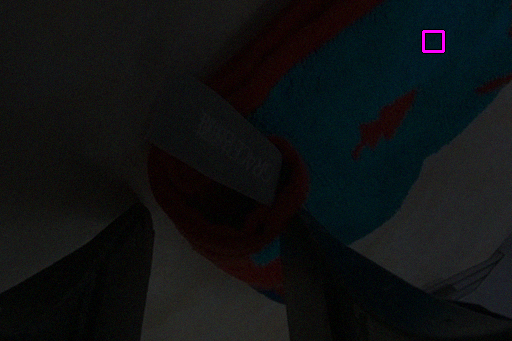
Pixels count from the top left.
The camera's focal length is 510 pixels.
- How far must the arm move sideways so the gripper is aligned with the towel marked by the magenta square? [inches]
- Right: 3.0in.
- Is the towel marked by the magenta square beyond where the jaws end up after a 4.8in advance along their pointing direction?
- No.
